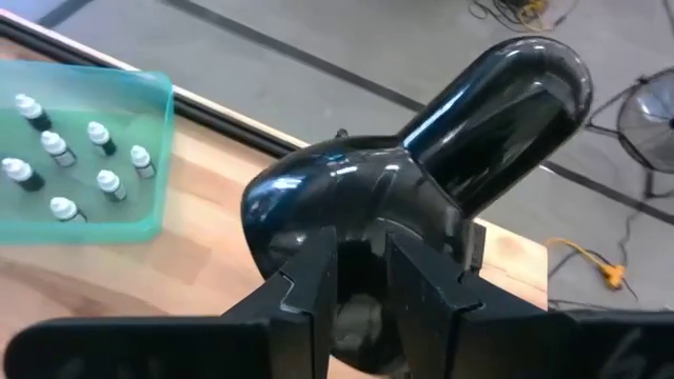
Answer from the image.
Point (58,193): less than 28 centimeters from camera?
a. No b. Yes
a
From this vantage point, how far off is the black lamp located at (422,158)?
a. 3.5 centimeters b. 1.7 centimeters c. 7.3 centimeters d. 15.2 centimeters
d
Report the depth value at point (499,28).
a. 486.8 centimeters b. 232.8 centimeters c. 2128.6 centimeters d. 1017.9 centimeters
b
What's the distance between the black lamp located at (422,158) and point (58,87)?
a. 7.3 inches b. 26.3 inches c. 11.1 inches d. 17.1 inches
d
